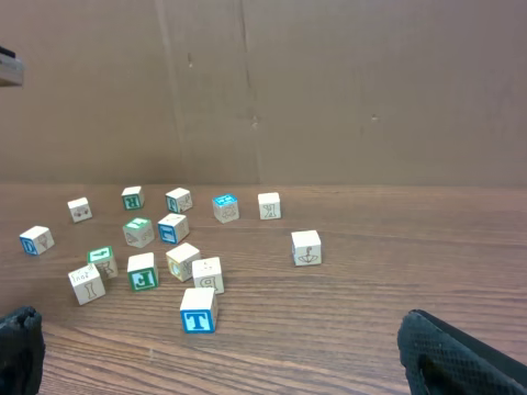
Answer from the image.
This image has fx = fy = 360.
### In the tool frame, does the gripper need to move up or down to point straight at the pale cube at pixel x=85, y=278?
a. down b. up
a

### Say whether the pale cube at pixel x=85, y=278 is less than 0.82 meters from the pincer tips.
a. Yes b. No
a

